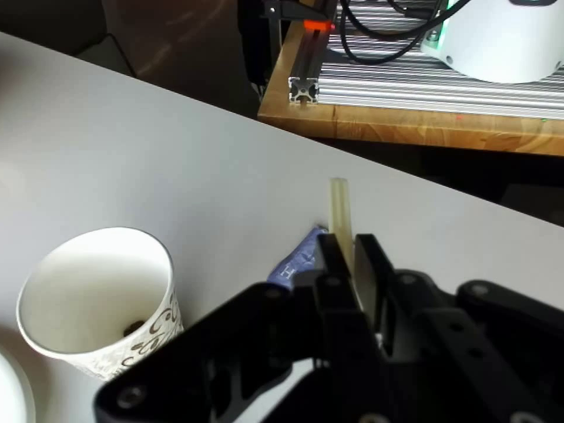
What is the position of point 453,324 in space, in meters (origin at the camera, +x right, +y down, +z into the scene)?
(0.040, 0.026, 0.100)

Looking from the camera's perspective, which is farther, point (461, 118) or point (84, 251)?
point (461, 118)

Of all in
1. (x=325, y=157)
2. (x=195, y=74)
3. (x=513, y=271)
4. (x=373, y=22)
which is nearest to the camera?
(x=513, y=271)

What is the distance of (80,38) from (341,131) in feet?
3.987

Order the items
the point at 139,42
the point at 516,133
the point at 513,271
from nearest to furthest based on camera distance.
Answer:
the point at 513,271, the point at 516,133, the point at 139,42

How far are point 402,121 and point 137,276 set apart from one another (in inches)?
15.05

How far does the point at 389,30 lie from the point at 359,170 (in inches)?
10.15

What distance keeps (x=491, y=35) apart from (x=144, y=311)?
0.464 metres

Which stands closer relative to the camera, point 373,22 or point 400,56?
point 400,56

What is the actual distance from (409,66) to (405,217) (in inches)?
9.42

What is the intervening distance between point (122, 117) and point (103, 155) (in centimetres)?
7.1

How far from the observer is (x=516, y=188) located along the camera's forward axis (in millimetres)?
605

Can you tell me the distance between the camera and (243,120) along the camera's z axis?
1.725 ft

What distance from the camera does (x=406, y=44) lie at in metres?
0.578

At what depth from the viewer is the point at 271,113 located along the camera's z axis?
0.564 metres

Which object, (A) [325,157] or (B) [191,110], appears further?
(B) [191,110]

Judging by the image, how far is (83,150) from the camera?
1.652ft

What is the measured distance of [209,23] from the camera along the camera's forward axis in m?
2.356

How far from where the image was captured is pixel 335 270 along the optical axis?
0.452ft

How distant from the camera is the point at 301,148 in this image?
0.486 metres

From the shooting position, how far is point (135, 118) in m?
0.537

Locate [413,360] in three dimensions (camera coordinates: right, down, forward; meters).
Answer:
(0.031, 0.035, 0.102)

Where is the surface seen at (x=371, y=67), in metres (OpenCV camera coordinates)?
(0.114, -0.185, 0.556)
